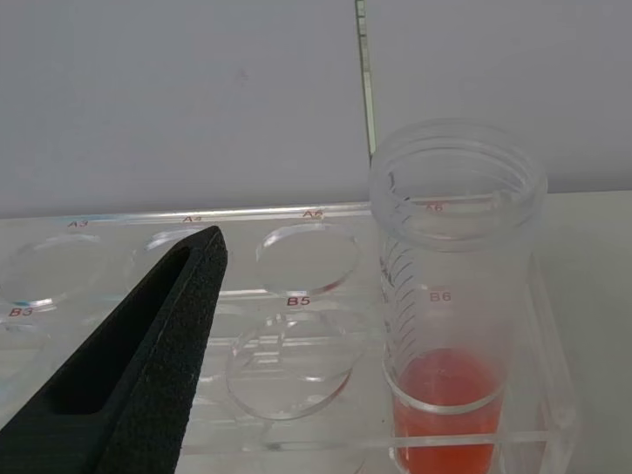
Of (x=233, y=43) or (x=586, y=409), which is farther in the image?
(x=233, y=43)

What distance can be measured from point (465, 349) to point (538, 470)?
0.096m

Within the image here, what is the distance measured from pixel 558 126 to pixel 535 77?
3.2 centimetres

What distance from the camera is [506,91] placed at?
26.7cm

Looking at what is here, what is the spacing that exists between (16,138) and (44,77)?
4.2 centimetres

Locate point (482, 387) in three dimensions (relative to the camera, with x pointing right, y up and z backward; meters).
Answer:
(0.040, -0.036, -0.129)

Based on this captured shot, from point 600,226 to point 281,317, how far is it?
175 mm

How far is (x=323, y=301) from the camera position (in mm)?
246

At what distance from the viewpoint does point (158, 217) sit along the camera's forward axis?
324 mm

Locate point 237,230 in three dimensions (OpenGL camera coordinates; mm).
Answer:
(-39, 3, -303)

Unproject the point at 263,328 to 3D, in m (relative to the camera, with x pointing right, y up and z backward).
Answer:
(-0.021, -0.039, -0.240)

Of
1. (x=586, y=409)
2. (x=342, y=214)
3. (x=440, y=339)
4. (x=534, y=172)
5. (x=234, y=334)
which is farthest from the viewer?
(x=342, y=214)

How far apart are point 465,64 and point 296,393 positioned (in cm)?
16.6

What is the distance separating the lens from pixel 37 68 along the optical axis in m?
0.280

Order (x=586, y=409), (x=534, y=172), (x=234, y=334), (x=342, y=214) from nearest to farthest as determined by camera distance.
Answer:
(x=586, y=409)
(x=234, y=334)
(x=534, y=172)
(x=342, y=214)

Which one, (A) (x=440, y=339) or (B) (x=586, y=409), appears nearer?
(A) (x=440, y=339)

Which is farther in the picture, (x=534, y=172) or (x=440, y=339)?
(x=534, y=172)

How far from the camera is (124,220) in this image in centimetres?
32.4

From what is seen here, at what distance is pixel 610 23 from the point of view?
0.240 metres

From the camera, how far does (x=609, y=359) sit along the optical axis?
0.218 meters

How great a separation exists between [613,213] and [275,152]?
0.607ft

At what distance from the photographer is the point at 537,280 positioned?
249mm

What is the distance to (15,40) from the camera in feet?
0.892
